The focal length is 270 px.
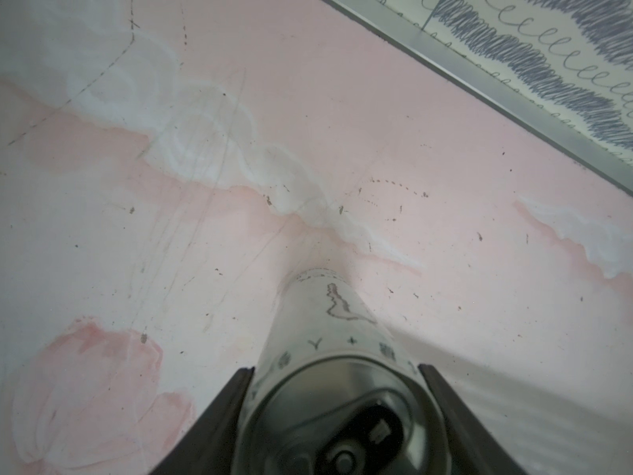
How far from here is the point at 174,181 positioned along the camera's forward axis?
0.204 m

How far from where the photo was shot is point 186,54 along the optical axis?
204 mm

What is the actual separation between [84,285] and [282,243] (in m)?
0.138

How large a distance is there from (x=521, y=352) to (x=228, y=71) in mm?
335

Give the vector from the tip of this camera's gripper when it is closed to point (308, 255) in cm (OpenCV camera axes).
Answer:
(-1.2, -3.5, 11.7)

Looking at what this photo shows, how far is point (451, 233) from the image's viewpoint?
0.225 m

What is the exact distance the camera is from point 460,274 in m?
0.226

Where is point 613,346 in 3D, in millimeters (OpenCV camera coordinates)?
(291, 100, 241)

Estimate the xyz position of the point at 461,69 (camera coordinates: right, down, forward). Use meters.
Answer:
(0.135, -0.145, 0.234)

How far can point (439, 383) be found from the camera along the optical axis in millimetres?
82

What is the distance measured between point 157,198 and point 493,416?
1.066 ft

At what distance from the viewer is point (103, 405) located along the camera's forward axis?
200 mm

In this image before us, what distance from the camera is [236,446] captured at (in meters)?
0.070

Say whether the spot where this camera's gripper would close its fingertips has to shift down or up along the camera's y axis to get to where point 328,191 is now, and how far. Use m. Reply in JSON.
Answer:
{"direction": "up", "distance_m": 0.083}

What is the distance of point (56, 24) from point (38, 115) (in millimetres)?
62

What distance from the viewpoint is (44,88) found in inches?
7.69

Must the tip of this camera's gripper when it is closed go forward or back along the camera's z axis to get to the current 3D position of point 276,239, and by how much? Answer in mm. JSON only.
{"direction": "forward", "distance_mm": 115}

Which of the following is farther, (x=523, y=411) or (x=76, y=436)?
(x=523, y=411)

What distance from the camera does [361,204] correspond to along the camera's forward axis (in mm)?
217

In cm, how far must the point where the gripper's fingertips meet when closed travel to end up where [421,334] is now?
15.3

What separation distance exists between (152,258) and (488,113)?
30.0 centimetres

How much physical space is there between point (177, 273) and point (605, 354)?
39.2cm

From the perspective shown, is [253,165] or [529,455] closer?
[253,165]

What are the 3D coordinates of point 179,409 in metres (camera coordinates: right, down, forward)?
(-0.099, 0.117, 0.205)
